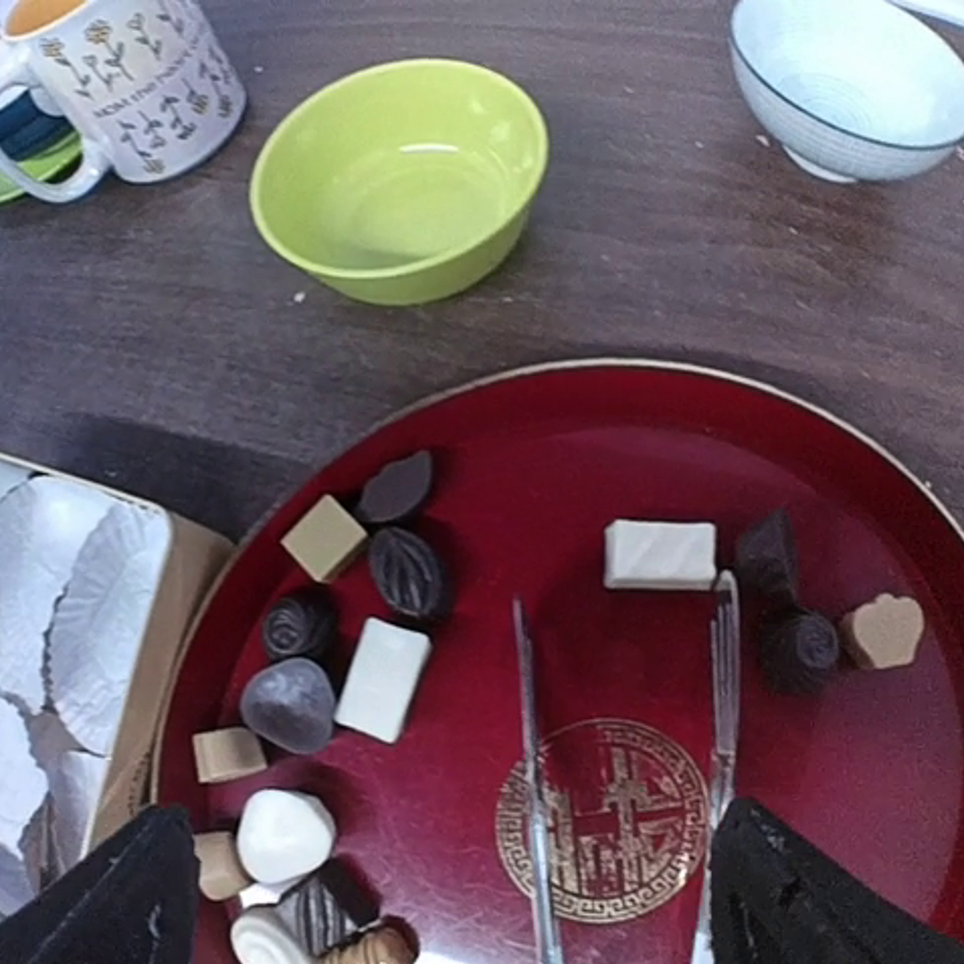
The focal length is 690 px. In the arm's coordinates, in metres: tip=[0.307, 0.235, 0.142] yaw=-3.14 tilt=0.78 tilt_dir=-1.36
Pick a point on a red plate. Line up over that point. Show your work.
Red plate: pixel (906, 768)
Spot straight below the gripper: (525, 777)
Offset right in the picture ≈ 0.132 m
Offset up in the picture ≈ -0.012 m
Picture right, in the arm's axes = (cos(yaw), sin(yaw)) = (cos(-3.14), sin(-3.14)) = (-1.000, -0.002)
Picture up, in the arm's axes = (-sin(yaw), cos(yaw)) = (0.002, -1.000)
Move = offset right × picture right + offset up × picture up = 0.132 × (-1.000, -0.002) + (-0.012) × (0.002, -1.000) = (-0.132, 0.012) m
New position = tip + move = (0.307, 0.235) + (-0.132, 0.012) = (0.175, 0.247) m
Length of the move = √((-0.132)² + 0.012²) = 0.133 m
Lined up already (within 0.02 m)? 0.133 ≥ 0.02, so no
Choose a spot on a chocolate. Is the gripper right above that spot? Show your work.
Chocolate: pixel (399, 490)
Spot straight below the gripper: (525, 777)
Offset right in the picture ≈ -0.038 m
Offset up in the picture ≈ 0.096 m
Picture right, in the arm's axes = (cos(yaw), sin(yaw)) = (cos(-3.14), sin(-3.14)) = (-1.000, -0.002)
Picture up, in the arm's axes = (-sin(yaw), cos(yaw)) = (0.002, -1.000)
Move = offset right × picture right + offset up × picture up = -0.038 × (-1.000, -0.002) + 0.096 × (0.002, -1.000) = (0.038, -0.096) m
New position = tip + move = (0.307, 0.235) + (0.038, -0.096) = (0.345, 0.139) m
Length of the move = √(0.038² + (-0.096)²) = 0.103 m
Lined up (within 0.02 m)? 0.103 ≥ 0.02, so no
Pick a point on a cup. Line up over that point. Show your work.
Cup: pixel (138, 71)
Spot straight below the gripper: (525, 777)
Offset right in the picture ≈ -0.149 m
Offset up in the picture ≈ 0.283 m
Picture right, in the arm's axes = (cos(yaw), sin(yaw)) = (cos(-3.14), sin(-3.14)) = (-1.000, -0.002)
Picture up, in the arm's axes = (-sin(yaw), cos(yaw)) = (0.002, -1.000)
Move = offset right × picture right + offset up × picture up = -0.149 × (-1.000, -0.002) + 0.283 × (0.002, -1.000) = (0.150, -0.283) m
New position = tip + move = (0.307, 0.235) + (0.150, -0.283) = (0.457, -0.048) m
Length of the move = √(0.150² + (-0.283)²) = 0.320 m
Lined up already (within 0.02 m)? 0.320 ≥ 0.02, so no
